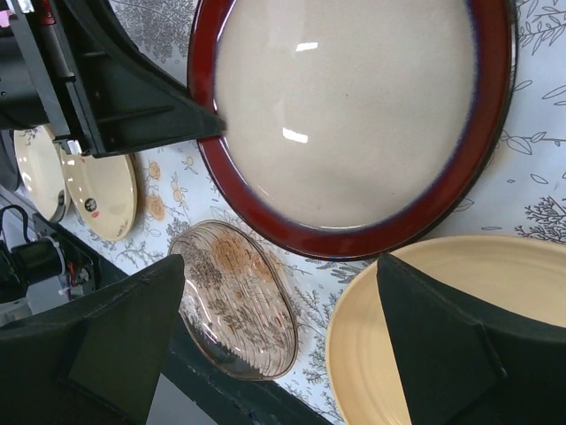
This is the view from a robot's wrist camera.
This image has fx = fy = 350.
Input: Report the depth value at the spot at (x=523, y=240). Report lengths in millimeters. No need to be exact.
Output: 147 mm
Input: Between the spot at (x=347, y=94) and the spot at (x=146, y=323), what's closest to the camera?
Output: the spot at (x=146, y=323)
Input: quick q: the spot at (x=185, y=389) under 900 mm from the cam? Write 1 for yes and 0 for no.
Output: 1
Input: The spot at (x=19, y=198) or the spot at (x=329, y=253): which one is farther away from the camera?
Output: the spot at (x=19, y=198)
Input: How far apart, point to point, are the spot at (x=146, y=323) and the spot at (x=422, y=34) in millimeters? No need to be exact.
Output: 180 mm
Input: Roughly how far is the spot at (x=329, y=253) from the spot at (x=185, y=389) in the actual scene in millimeters? No need to be exact.
Output: 321 mm
Input: Please estimate how far the spot at (x=523, y=240) lies from the spot at (x=347, y=94). Report lengths in millimeters. No need to be exact.
Output: 118 mm
Input: I'd like the distance from the camera to the spot at (x=422, y=34). Report lengths in millimeters. No need to be exact.
Output: 172 mm
